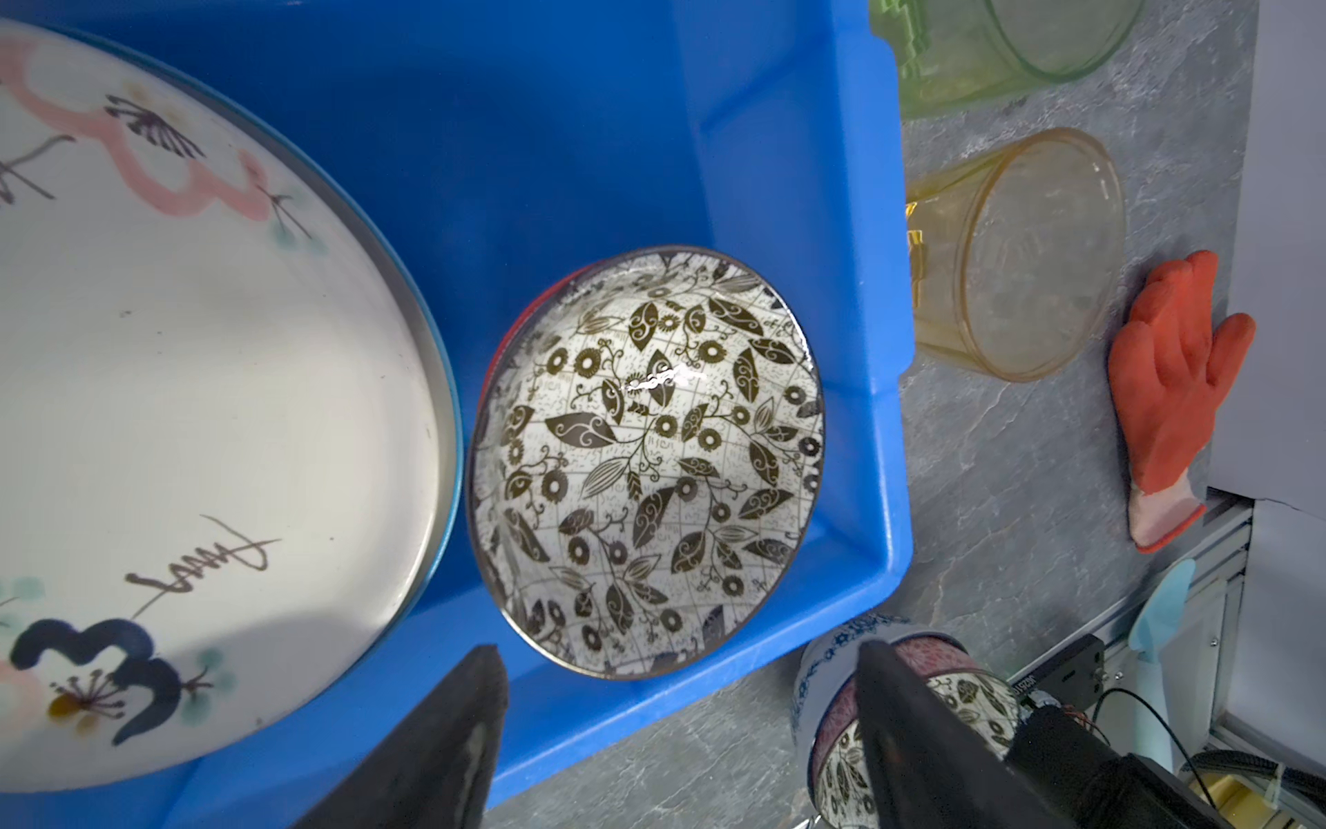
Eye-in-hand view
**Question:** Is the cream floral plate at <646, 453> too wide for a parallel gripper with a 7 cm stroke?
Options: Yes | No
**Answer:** Yes

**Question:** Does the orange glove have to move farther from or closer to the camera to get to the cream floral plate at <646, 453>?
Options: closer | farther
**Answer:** closer

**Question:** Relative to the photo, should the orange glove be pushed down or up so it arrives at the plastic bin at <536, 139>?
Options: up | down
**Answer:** up

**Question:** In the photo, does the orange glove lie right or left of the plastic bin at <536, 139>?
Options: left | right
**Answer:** right

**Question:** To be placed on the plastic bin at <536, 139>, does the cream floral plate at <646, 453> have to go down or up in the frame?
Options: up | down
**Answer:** up

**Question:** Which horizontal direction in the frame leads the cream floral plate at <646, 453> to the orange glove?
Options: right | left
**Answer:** right

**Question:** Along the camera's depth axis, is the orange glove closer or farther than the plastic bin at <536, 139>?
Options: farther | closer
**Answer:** farther

